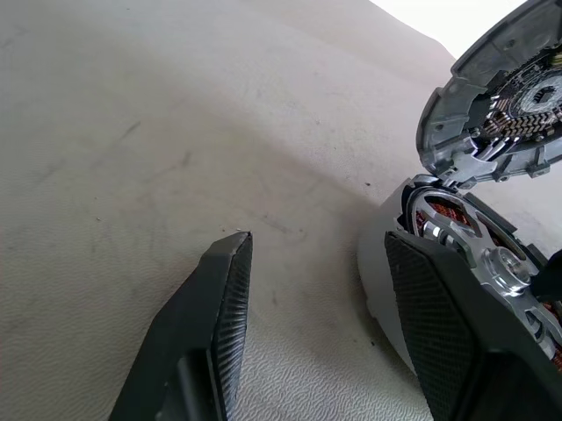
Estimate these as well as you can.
* **depth to point (356, 160):** 19 cm.
* **point-to-point distance point (509, 152)–the lid at (500, 105):** 3 cm.
* **the lid at (500, 105) depth value:** 12 cm.
